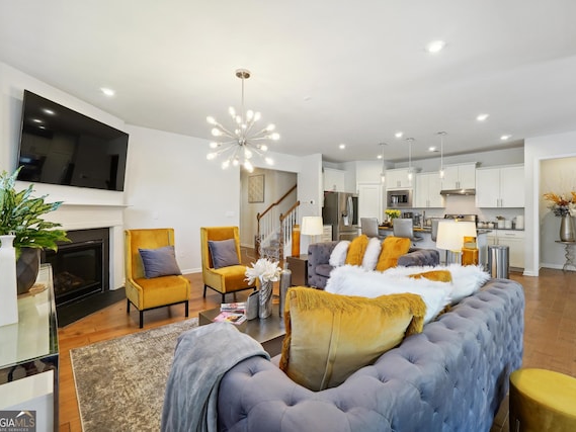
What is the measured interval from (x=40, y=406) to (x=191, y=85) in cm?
322

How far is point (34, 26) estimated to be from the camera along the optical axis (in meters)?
2.34

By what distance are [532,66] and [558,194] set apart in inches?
192

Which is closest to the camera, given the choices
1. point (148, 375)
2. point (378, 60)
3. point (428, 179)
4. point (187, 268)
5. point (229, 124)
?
point (148, 375)

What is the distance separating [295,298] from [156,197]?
15.6 feet

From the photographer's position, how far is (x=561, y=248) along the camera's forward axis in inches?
237

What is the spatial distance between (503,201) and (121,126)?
7624mm

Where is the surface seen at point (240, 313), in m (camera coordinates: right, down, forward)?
(-0.42, 0.86, 2.52)

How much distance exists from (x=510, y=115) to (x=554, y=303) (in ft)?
9.01

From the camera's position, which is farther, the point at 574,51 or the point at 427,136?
the point at 427,136

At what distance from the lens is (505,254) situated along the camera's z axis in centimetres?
387

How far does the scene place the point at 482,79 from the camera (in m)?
3.02

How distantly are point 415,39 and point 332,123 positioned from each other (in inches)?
92.6

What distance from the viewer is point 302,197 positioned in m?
7.37

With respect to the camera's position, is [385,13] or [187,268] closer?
[385,13]

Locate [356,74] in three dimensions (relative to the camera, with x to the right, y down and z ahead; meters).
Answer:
(0.73, -1.49, 2.96)

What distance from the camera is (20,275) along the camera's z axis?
1.37m

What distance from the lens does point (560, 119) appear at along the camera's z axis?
4.28 metres

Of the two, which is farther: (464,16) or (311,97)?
(311,97)

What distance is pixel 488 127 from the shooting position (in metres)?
4.77

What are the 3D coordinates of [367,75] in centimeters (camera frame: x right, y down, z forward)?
(85, -149, 297)

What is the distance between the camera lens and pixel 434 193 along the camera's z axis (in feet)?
23.4

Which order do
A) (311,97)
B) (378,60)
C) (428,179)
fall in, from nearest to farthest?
(378,60), (311,97), (428,179)
